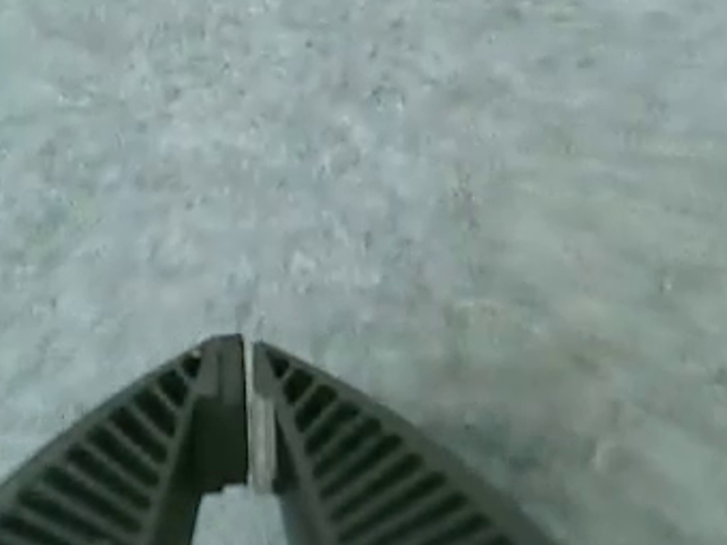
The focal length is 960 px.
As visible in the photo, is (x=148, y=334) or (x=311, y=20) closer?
(x=148, y=334)

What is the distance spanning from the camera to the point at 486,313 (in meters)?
0.30

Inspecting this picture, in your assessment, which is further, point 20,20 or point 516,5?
point 516,5

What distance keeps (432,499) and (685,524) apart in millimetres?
196

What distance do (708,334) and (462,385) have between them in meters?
0.08

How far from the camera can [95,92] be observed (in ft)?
1.05

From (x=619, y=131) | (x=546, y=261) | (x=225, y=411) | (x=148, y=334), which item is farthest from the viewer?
(x=619, y=131)

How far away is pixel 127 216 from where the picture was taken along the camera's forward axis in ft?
0.97

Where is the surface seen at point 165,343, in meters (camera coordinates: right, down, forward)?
(-0.057, 0.020, 0.278)

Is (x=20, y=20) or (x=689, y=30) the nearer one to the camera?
(x=20, y=20)

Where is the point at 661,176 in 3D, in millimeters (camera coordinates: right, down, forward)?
(101, -33, 335)

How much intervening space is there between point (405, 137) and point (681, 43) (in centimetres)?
12.0

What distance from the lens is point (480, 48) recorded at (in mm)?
355

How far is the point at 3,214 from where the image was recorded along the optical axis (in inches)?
11.46

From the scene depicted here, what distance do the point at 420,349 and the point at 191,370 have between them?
0.17 metres

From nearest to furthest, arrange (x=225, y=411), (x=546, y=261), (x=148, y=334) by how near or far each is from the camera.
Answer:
(x=225, y=411) → (x=148, y=334) → (x=546, y=261)

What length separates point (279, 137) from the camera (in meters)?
0.32

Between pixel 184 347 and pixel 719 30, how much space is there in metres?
0.24

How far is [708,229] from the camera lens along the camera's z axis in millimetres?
326

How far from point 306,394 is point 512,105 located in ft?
0.79

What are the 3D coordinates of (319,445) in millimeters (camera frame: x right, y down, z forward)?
(-5, 20, 113)

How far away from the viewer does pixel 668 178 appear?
33.5 centimetres

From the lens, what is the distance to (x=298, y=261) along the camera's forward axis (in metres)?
0.30
